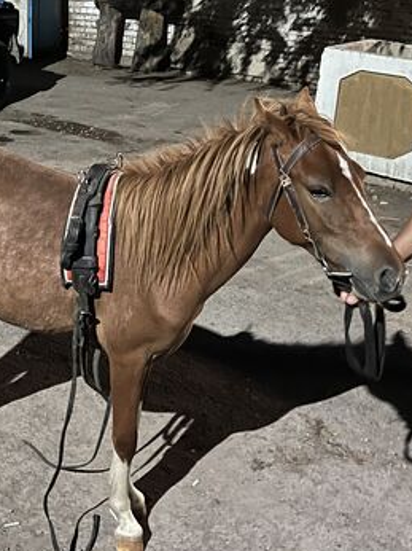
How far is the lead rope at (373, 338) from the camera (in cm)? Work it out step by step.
Endpoints: (367, 302), (367, 380)
Physical size ≈ 26.4 cm
Size in the image = 380 − 302 = 78 px
Focal length ≈ 780 px
Depth = focal length × physical size / size in the image = 780 × 26.4 / 78 = 264.0 cm
